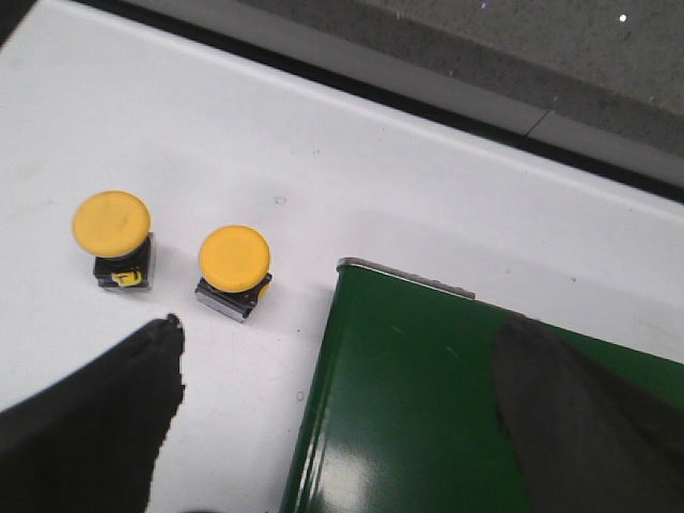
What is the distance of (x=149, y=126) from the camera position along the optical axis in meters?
0.384

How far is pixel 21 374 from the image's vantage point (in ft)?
0.985

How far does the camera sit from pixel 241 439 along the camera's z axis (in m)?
0.310

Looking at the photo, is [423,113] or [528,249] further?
[423,113]

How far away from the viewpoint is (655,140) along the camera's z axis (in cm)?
39.5

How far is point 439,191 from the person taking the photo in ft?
1.353

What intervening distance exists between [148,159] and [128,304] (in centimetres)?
10.5

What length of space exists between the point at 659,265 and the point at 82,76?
471 millimetres

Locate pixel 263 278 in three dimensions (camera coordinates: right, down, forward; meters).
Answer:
(-0.043, 0.025, 0.283)

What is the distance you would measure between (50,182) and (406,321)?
25.2cm

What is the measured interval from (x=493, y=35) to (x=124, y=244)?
0.271m

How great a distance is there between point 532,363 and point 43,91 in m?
0.393

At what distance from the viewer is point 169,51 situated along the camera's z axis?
1.363ft

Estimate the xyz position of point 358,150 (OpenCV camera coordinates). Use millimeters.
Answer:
(12, -65, 413)

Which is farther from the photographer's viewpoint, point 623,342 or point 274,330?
point 623,342

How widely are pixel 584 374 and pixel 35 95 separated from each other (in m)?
0.405

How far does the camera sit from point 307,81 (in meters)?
0.431

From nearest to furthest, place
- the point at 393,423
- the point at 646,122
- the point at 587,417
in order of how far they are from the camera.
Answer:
the point at 587,417 < the point at 393,423 < the point at 646,122

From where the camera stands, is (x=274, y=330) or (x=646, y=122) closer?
(x=274, y=330)

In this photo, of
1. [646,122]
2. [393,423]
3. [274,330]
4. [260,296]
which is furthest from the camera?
[646,122]

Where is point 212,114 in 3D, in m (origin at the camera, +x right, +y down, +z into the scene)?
(-0.099, -0.089, 0.399)

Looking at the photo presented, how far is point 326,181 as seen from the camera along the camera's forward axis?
395 mm

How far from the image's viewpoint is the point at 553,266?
1.329 ft
